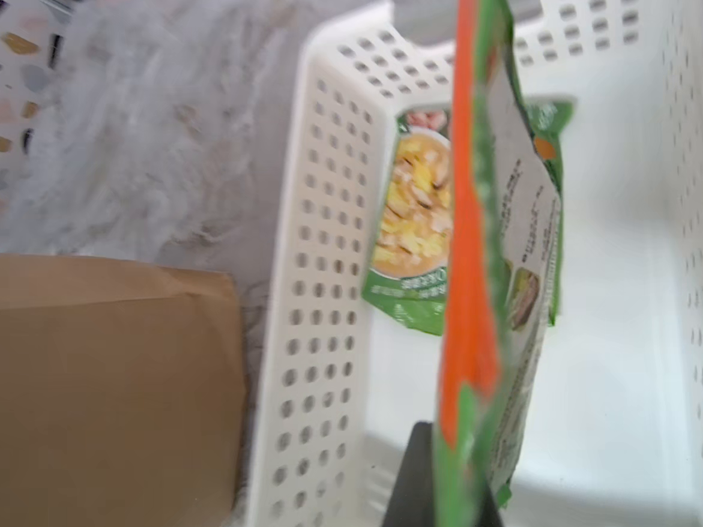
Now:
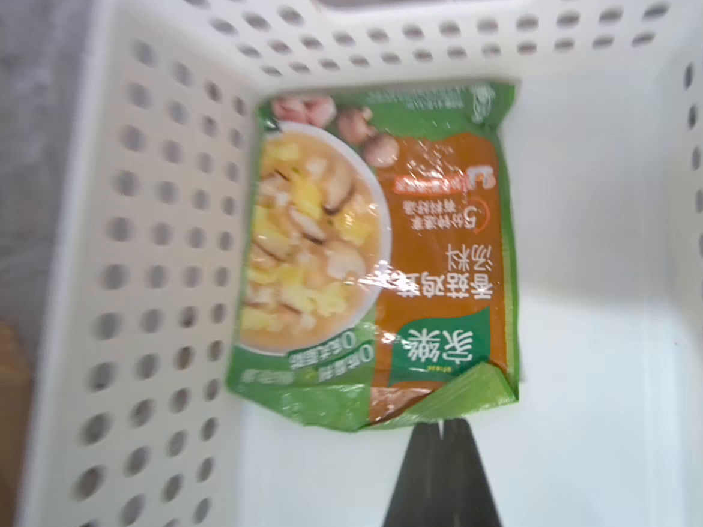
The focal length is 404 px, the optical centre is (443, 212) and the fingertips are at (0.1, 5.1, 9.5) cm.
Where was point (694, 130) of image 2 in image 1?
[668, 91]
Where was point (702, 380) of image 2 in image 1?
[684, 263]
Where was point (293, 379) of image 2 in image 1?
[403, 295]
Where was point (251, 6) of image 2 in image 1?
[377, 52]
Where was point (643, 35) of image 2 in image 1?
[629, 34]
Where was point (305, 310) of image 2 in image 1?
[414, 251]
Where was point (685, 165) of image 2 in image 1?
[667, 116]
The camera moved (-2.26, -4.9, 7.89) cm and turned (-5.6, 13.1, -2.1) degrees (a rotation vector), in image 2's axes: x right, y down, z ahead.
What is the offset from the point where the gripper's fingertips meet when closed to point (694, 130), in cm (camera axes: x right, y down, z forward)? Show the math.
Same point in image 1: (668, 91)
Lens distortion: small
With the camera's turn undone = (668, 91) rotated by (5.6, -13.1, 2.1) degrees = (568, 67)
Parallax in x = 568 − 694 = -126 px
Pixels from centre = 568 − 443 = 125 px
Depth = (focal length × move right − pixels from centre × move ahead) ÷ parallax = (404 × (-2.26) − 125 × 7.89) ÷ (-126) = (-913.04 − 986.25) ÷ (-126) = -1899.29 ÷ (-126) = 15.1 cm
Right of the camera ≈ 9.4 cm
Down from the camera ≈ -2.9 cm
From the fingertips = (right, down, depth) − fingertips = (9.4, -2.9, 15.1) − (0.1, 5.1, 9.5) = (9.3, -8.0, 5.6) cm
If I closed now, would that point be between the fingertips? no
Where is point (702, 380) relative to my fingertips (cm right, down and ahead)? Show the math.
Same point in image 1: (684, 263)
Lens distortion: small
With the camera's turn undone = (684, 263) rotated by (5.6, -13.1, 2.1) degrees = (570, 226)
Parallax in y = 226 − 380 = -154 px
Pixels from centre = 226 − 212 = 14 px
Depth = (focal length × move down − pixels from centre × move ahead) ÷ parallax = (404 × (-4.9) − 14 × 7.89) ÷ (-154) = (-1979.6 − 110.46) ÷ (-154) = -2090.06 ÷ (-154) = 13.6 cm
Right of the camera ≈ 8.8 cm
Down from the camera ≈ 5.3 cm
From the fingertips = (right, down, depth) − fingertips = (8.8, 5.3, 13.6) − (0.1, 5.1, 9.5) = (8.7, 0.2, 4.1) cm
If I closed now, would that point be between the fingertips? no
